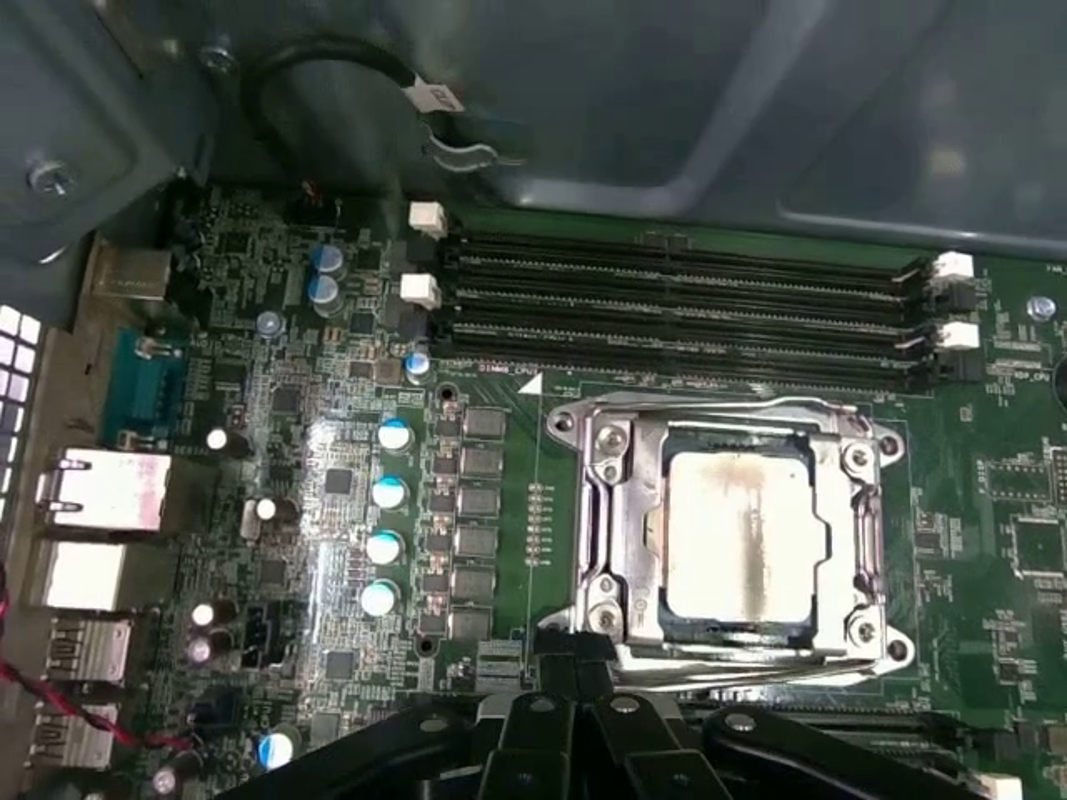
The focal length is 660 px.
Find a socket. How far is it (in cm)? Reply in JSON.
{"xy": [616, 534], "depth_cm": 17.5}
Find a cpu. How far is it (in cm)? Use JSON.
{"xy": [742, 537], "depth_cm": 17.6}
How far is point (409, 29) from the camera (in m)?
0.14
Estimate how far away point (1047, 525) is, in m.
0.19
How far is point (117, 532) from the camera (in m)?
0.15
